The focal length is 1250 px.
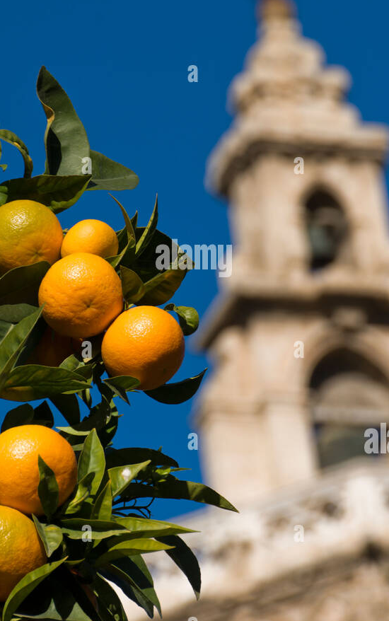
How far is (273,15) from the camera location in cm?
2994

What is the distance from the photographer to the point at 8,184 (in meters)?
2.46

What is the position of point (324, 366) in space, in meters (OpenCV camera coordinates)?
(2.56, 1.11, 24.65)

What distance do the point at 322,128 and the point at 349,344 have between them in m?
5.44

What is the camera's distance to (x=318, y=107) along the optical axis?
1075 inches

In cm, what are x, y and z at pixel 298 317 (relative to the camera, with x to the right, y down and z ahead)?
(198, 13, 2380)

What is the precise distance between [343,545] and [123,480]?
15.3 metres

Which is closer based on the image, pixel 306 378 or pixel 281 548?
pixel 281 548

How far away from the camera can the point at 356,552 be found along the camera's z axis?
16.9 meters

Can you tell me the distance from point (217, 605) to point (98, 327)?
15365 millimetres

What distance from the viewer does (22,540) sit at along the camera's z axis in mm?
2061

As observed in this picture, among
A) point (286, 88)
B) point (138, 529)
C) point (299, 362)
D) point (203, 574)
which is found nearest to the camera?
point (138, 529)

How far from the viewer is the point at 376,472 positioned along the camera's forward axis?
57.3ft

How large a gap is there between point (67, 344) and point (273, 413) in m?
19.9

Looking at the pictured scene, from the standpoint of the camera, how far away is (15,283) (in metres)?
2.34

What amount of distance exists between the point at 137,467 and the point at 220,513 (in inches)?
639

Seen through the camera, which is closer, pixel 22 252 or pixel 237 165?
pixel 22 252

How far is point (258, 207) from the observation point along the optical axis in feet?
84.1

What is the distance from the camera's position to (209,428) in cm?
2263

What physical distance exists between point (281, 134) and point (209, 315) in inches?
170

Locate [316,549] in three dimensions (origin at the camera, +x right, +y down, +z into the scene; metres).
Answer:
(1.68, 3.28, 17.21)

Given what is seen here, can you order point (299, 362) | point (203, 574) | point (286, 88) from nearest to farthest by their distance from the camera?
1. point (203, 574)
2. point (299, 362)
3. point (286, 88)

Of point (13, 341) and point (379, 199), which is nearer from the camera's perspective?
point (13, 341)
